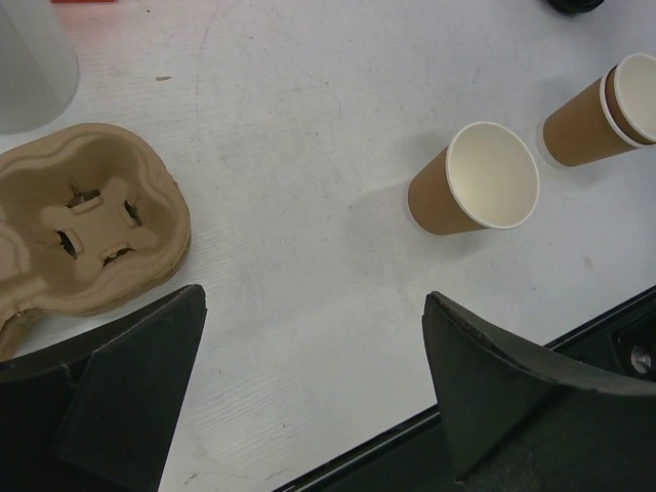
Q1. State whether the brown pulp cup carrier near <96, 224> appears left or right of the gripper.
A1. Left.

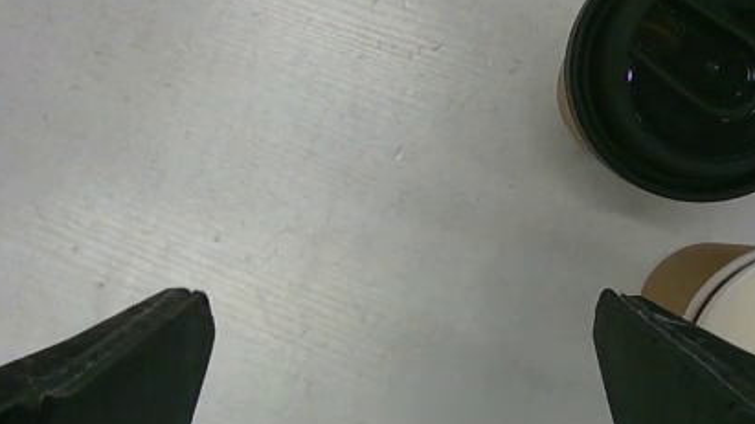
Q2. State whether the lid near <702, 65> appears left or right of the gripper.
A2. Right.

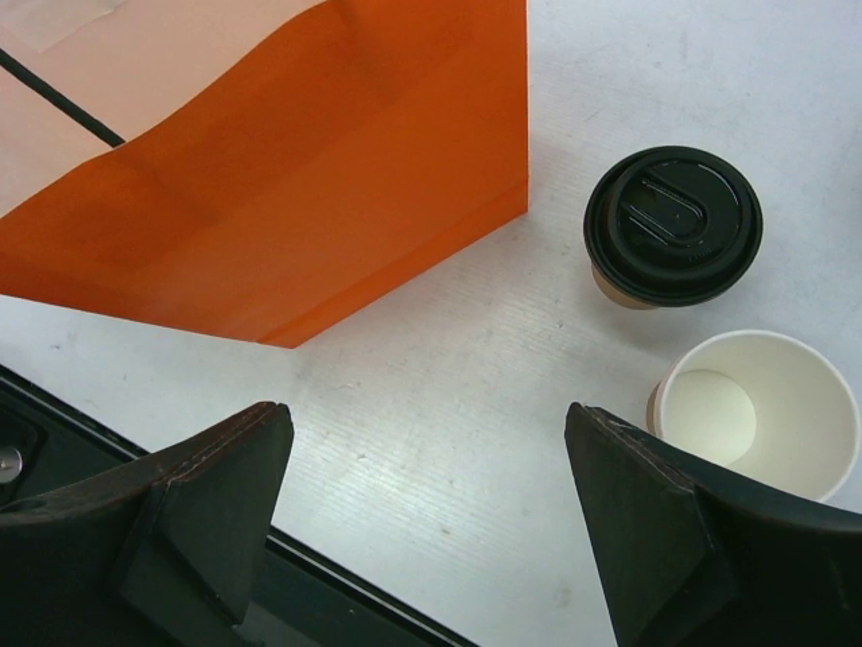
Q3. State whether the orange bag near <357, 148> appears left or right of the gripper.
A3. Left.

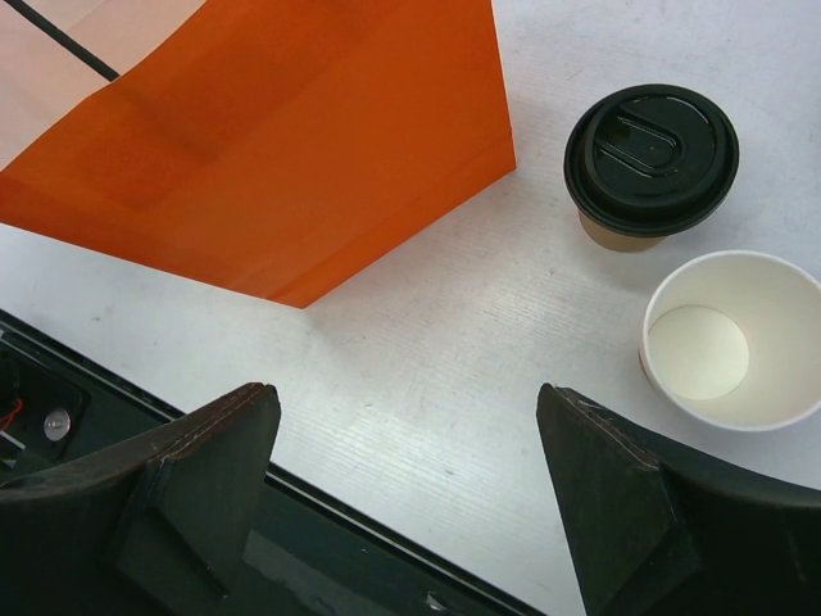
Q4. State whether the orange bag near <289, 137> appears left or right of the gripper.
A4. Left.

